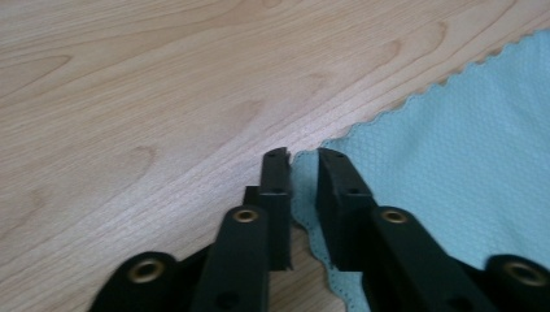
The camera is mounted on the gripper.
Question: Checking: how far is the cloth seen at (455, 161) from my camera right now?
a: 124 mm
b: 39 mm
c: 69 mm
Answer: a

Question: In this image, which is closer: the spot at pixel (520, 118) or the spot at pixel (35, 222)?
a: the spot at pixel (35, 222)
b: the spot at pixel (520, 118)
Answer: a

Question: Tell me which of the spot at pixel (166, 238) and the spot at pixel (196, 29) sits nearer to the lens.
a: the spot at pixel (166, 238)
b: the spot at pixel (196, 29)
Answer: a

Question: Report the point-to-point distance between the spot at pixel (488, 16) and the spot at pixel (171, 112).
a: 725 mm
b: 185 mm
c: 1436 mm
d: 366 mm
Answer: b

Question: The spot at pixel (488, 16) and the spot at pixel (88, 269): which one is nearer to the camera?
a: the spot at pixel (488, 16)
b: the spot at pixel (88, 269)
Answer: b

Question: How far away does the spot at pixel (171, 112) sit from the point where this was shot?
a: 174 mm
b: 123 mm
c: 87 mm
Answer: b

